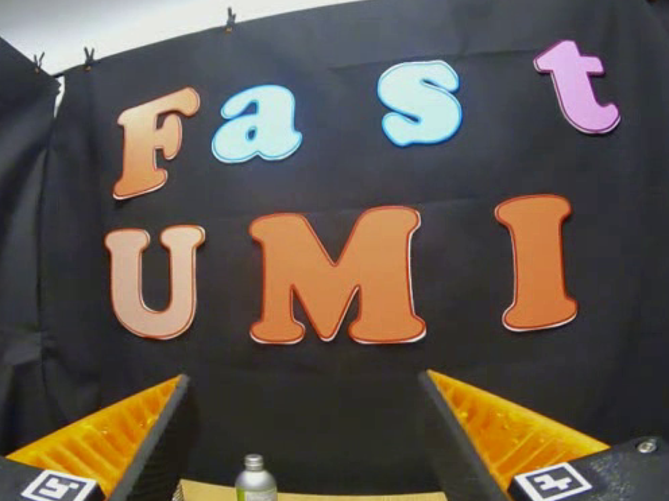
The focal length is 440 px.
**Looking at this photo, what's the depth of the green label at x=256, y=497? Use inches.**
22.8

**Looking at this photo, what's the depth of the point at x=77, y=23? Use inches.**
61.8

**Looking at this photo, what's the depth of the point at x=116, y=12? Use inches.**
61.6

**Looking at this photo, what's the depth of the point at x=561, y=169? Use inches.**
33.4

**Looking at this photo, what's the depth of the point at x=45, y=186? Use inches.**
47.3

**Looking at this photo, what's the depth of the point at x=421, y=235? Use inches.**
35.4

